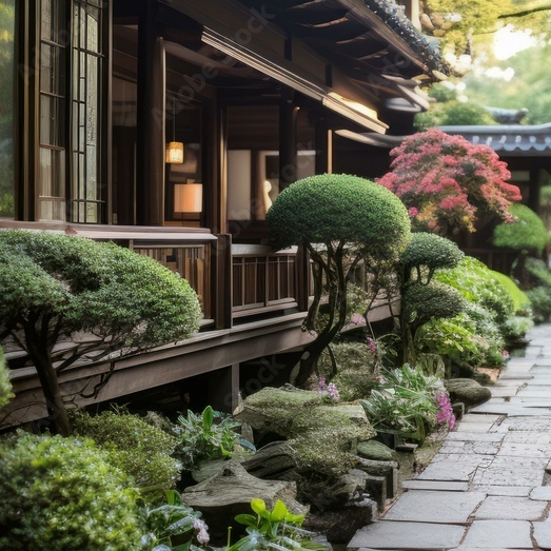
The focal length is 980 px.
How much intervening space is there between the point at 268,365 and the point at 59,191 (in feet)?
13.6

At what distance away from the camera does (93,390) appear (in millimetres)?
6487

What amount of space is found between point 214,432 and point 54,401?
2.11 m

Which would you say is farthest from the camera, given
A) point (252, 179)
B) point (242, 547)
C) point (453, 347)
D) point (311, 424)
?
point (252, 179)

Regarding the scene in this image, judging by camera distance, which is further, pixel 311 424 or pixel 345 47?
pixel 345 47

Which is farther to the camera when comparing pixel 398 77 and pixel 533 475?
pixel 398 77

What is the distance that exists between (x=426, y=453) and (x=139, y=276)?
17.6ft

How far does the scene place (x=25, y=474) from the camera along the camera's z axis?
4.30 meters

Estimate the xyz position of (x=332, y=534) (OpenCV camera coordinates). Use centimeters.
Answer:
(41, 184, 705)

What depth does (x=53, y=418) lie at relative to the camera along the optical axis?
5540 mm

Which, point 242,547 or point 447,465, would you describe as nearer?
point 242,547

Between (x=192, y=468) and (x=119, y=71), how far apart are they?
21.5ft

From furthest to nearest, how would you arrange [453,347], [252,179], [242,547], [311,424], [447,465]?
[252,179]
[453,347]
[447,465]
[311,424]
[242,547]

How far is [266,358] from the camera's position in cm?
1179

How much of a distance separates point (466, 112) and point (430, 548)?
21215 mm

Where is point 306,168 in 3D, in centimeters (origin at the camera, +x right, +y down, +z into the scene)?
(59, -206, 1869)

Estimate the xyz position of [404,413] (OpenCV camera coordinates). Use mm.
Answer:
(1275, 1364, 9736)

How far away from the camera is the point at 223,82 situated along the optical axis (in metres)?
13.5

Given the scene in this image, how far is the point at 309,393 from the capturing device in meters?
8.61

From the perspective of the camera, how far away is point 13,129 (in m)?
6.68

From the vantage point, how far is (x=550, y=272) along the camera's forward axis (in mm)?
26766

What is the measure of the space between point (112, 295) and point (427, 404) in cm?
582

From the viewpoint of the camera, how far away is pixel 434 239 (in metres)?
12.2
